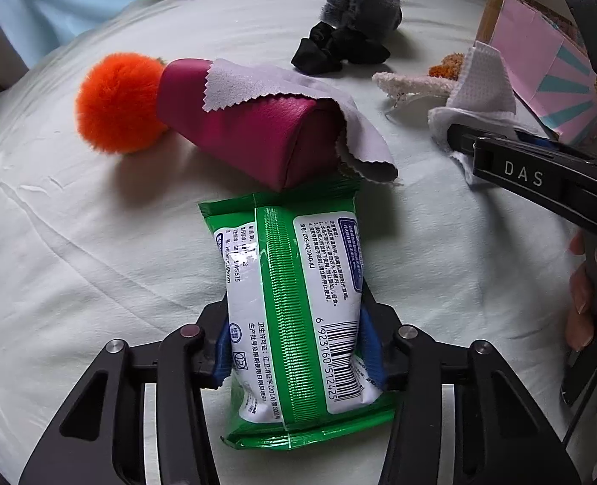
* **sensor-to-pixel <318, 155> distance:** 105 mm
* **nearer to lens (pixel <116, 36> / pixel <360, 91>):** pixel <360, 91>
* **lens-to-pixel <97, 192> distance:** 151 mm
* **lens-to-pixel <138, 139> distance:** 136 mm
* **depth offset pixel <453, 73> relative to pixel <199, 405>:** 82 mm
